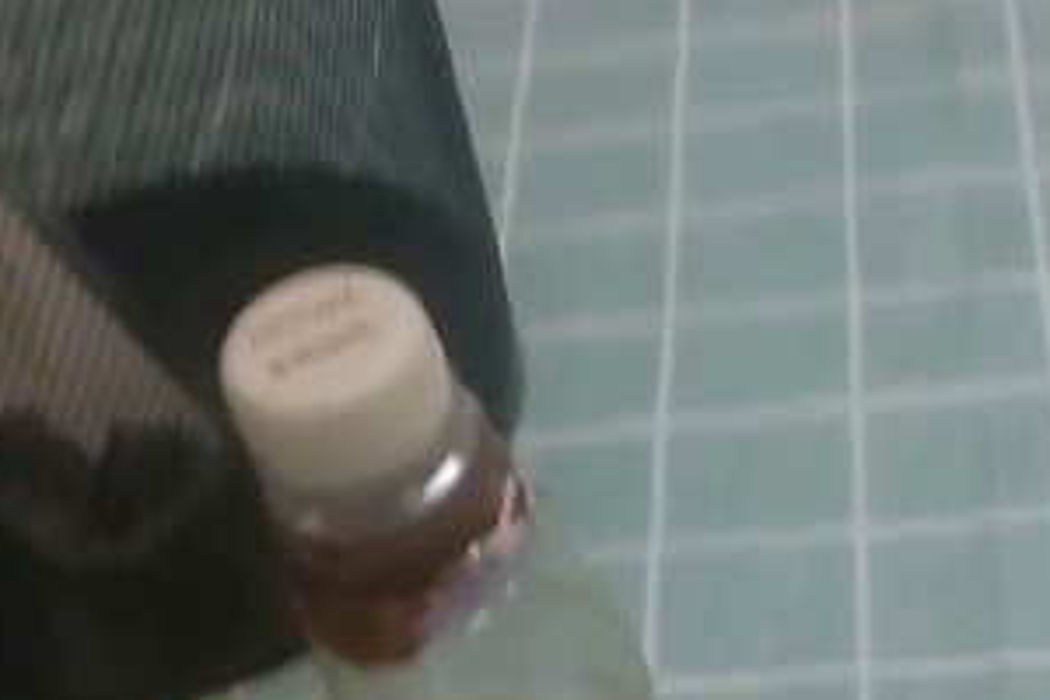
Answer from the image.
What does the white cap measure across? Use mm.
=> 32 millimetres
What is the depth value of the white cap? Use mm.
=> 317 millimetres
